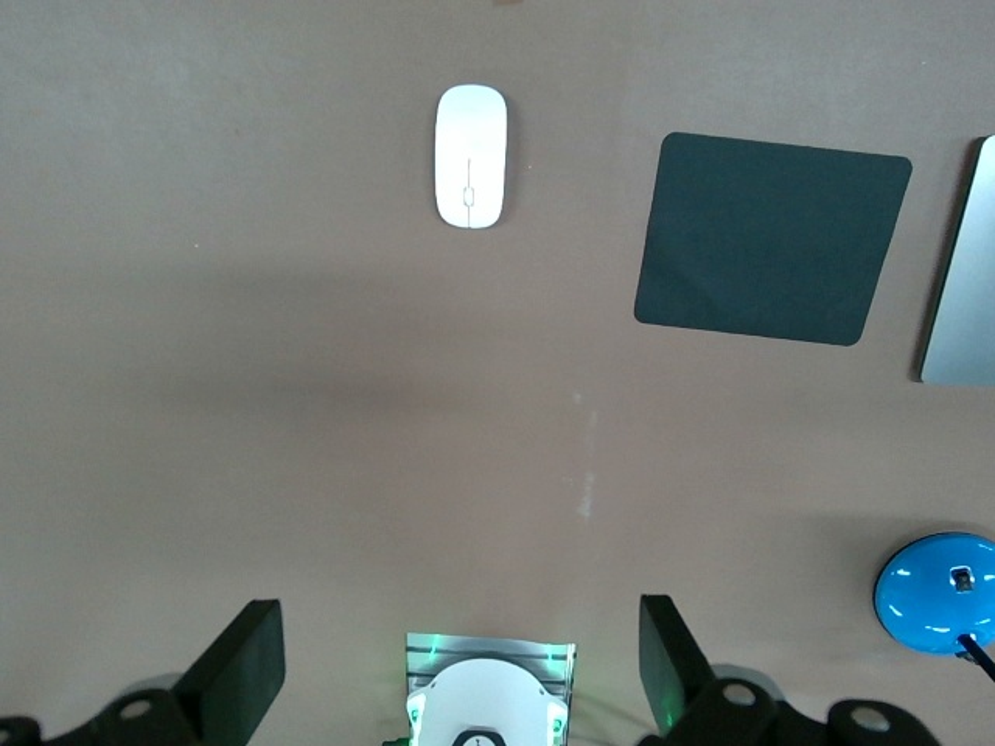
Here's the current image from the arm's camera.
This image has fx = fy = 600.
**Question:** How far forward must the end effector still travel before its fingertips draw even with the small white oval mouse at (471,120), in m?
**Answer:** 0.340 metres.

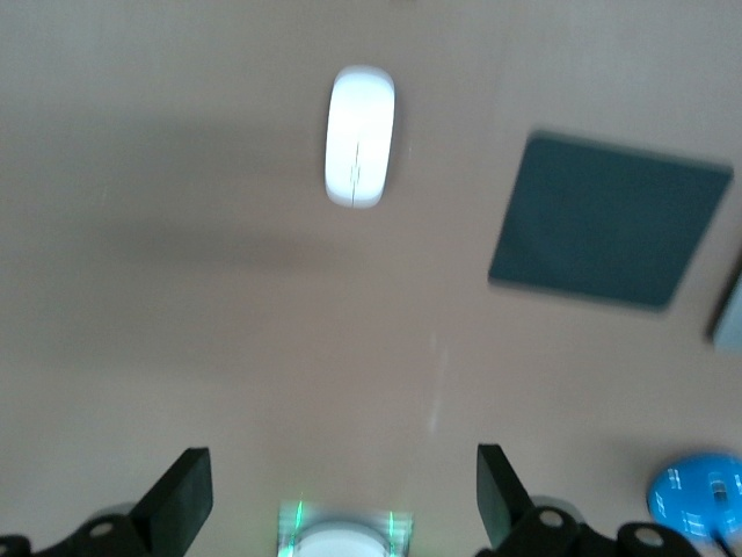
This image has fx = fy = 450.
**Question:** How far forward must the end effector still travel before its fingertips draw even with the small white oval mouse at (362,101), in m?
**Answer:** 0.247 metres.

